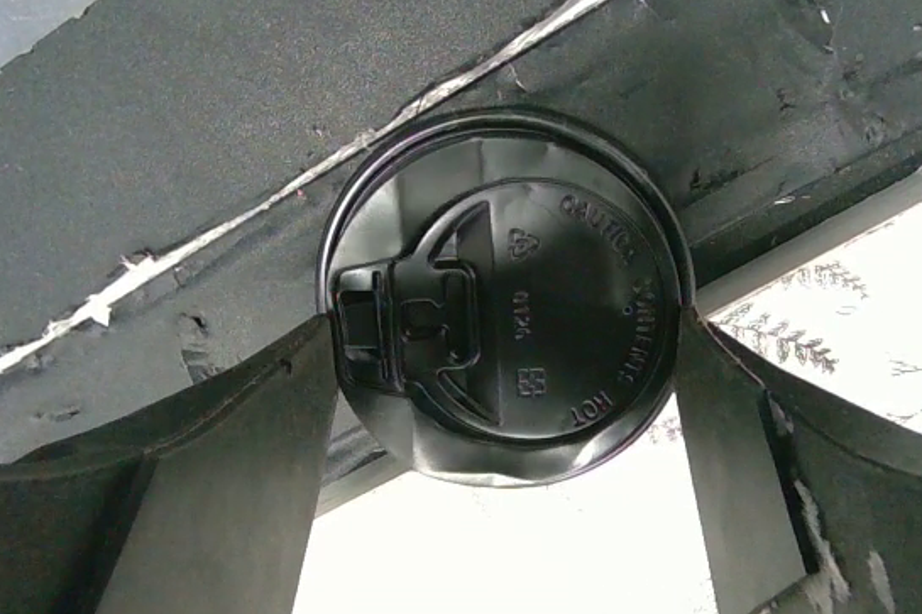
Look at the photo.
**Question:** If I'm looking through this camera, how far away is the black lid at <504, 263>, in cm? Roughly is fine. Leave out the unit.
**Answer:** 14

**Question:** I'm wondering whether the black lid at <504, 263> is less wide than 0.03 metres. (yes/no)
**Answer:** No

